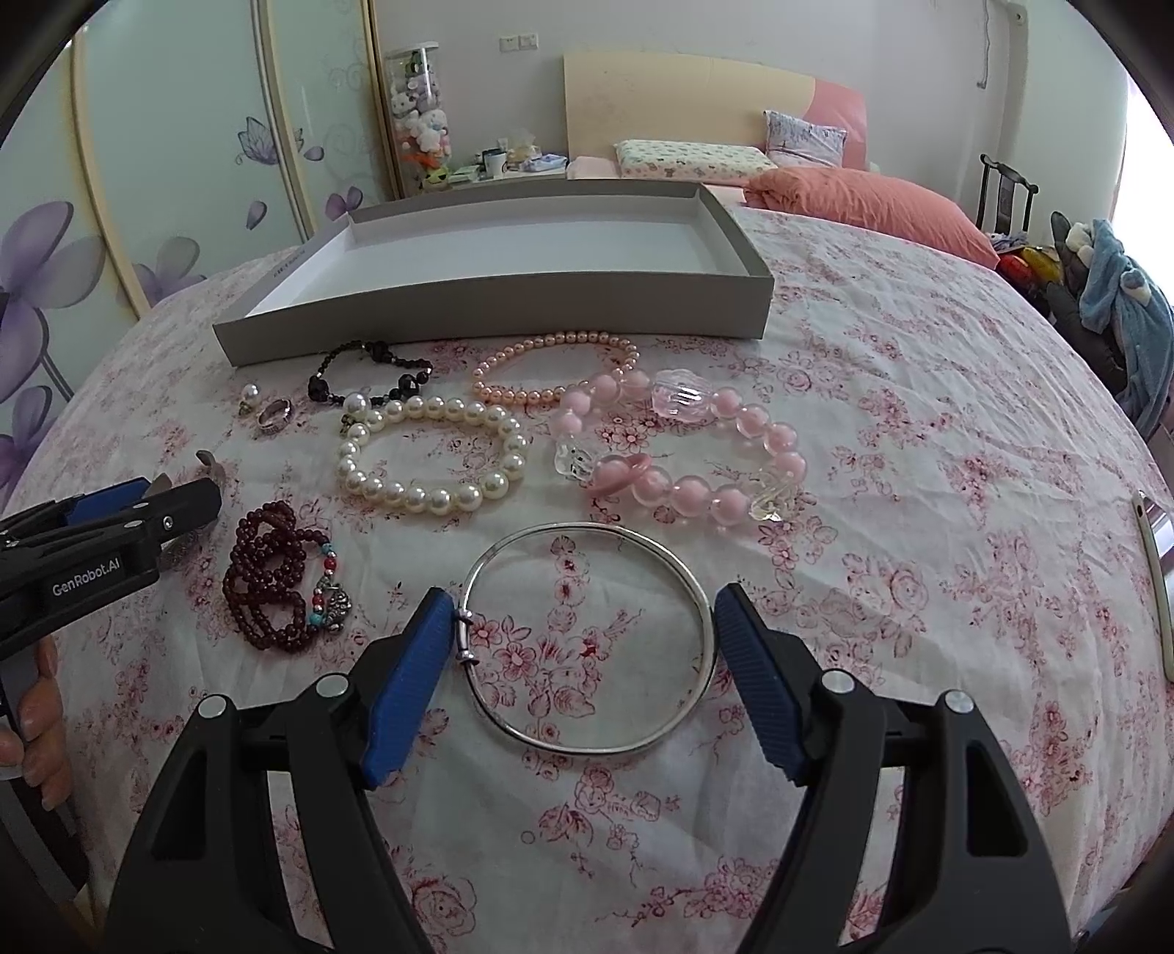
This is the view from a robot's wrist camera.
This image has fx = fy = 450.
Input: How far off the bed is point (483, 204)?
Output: Roughly 0.020 meters.
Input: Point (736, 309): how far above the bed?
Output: Roughly 0.018 meters.
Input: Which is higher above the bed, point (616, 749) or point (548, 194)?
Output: Point (548, 194).
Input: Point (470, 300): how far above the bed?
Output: Roughly 0.024 meters.
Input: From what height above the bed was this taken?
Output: Roughly 0.119 meters.
